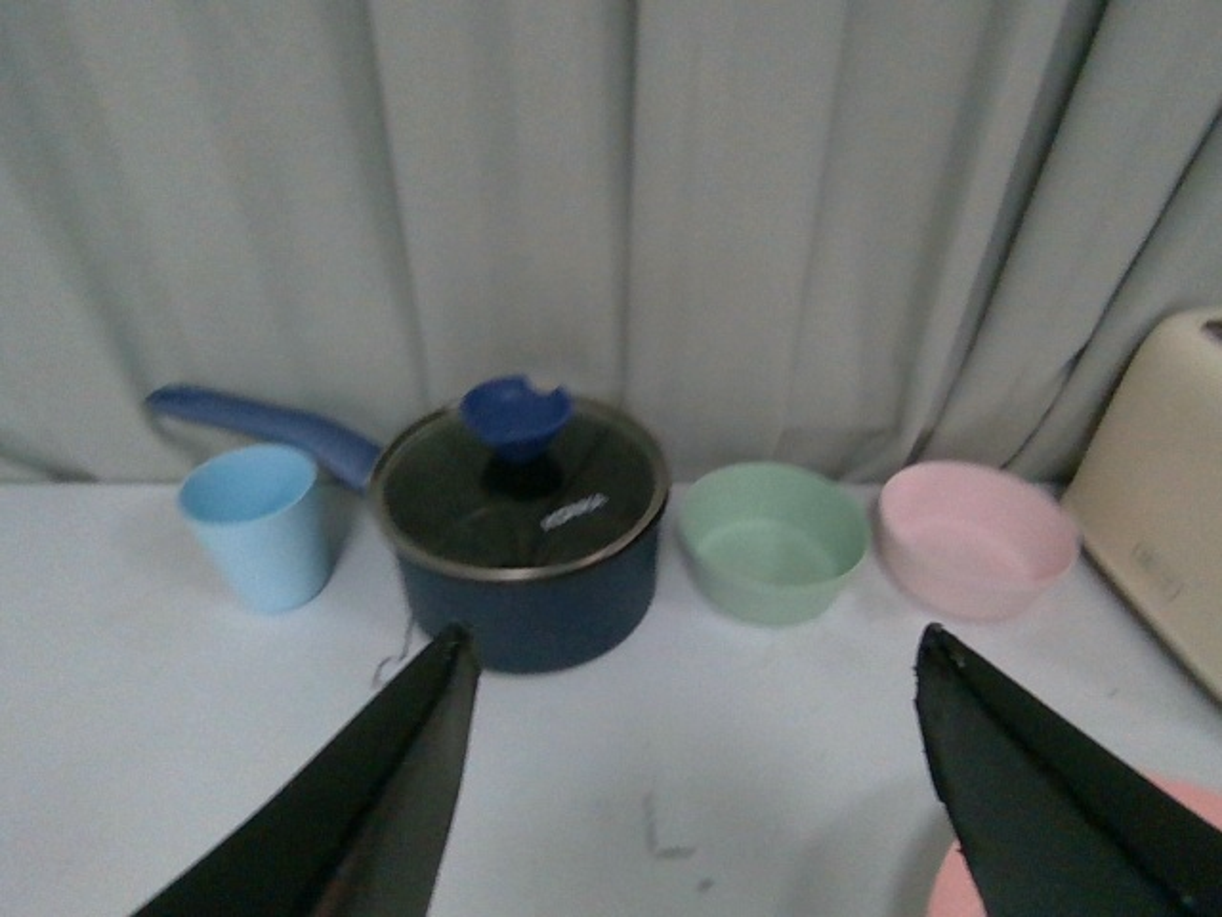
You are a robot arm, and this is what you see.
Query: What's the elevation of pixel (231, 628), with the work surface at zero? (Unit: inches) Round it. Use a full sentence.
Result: Pixel (231, 628) is 0 inches above the work surface.
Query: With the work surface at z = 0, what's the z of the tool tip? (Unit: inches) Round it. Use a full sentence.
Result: To bring its tips level with the work surface, the hand must descend 11 inches.
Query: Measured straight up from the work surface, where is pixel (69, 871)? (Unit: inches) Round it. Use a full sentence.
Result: Relative to the work surface, the height of pixel (69, 871) is 0 inches.
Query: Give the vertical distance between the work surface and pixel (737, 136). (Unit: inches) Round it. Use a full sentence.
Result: Pixel (737, 136) is 11 inches above the work surface.
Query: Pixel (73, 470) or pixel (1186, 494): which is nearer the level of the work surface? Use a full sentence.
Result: Of pixel (73, 470) and pixel (1186, 494), pixel (73, 470) is lower.
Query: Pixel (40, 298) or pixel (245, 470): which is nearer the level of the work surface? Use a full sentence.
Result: Of pixel (40, 298) and pixel (245, 470), pixel (245, 470) is lower.
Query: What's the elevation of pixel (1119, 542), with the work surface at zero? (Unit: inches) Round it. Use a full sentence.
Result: Relative to the work surface, the height of pixel (1119, 542) is 2 inches.
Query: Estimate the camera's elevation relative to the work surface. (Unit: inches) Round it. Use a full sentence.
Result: The lens's height over the work surface is 15 inches.
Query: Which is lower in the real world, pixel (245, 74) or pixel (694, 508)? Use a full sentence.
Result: Of pixel (245, 74) and pixel (694, 508), pixel (694, 508) is lower.
